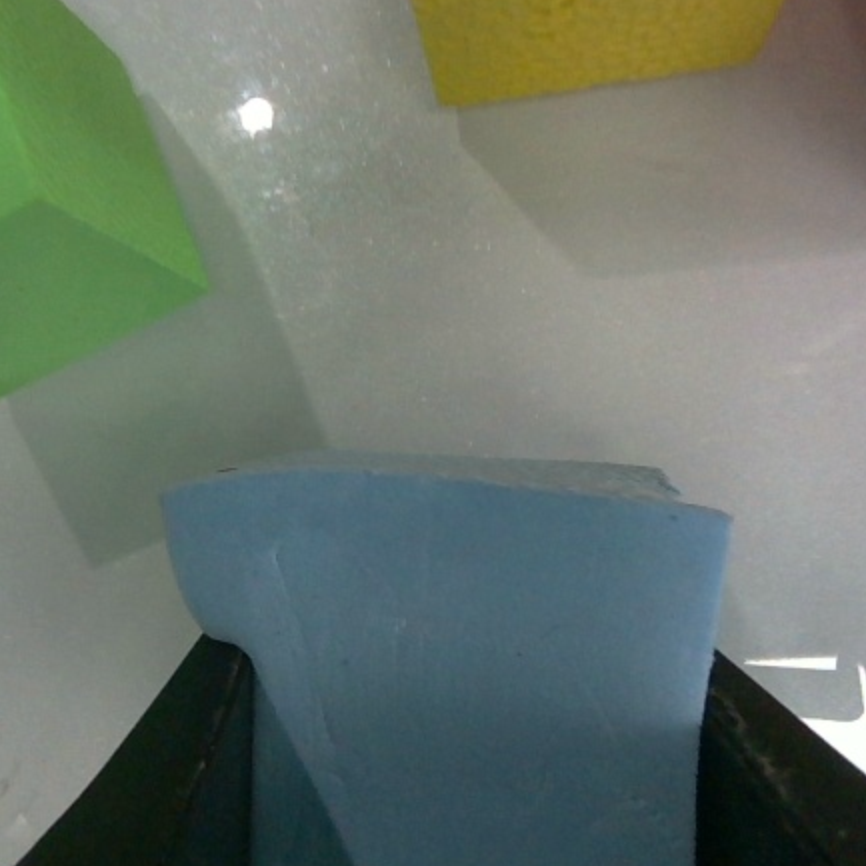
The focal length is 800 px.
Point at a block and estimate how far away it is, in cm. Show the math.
Location: (525, 15)
Edge pixels: (417, 18), (773, 18)
Size in pixels = 773 − 417 = 356 px
True size ≈ 6.2 cm
Depth = focal length × true size ÷ size in pixels = 800 × 6.2 ÷ 356 = 13.9 cm
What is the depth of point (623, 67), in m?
0.152
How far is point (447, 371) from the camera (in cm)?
17.0
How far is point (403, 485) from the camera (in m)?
0.079
